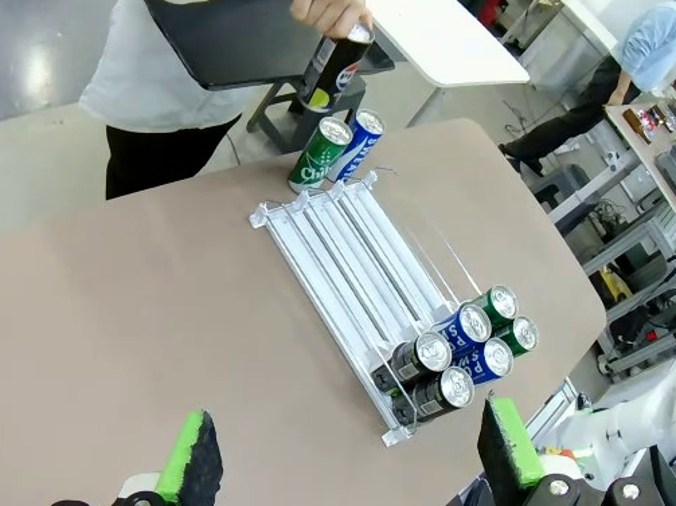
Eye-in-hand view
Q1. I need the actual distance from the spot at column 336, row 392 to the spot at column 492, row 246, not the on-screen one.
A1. roughly 47.4 cm

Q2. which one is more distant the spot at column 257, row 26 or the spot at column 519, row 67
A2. the spot at column 519, row 67

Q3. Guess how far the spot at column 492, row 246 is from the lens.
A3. roughly 93.0 cm

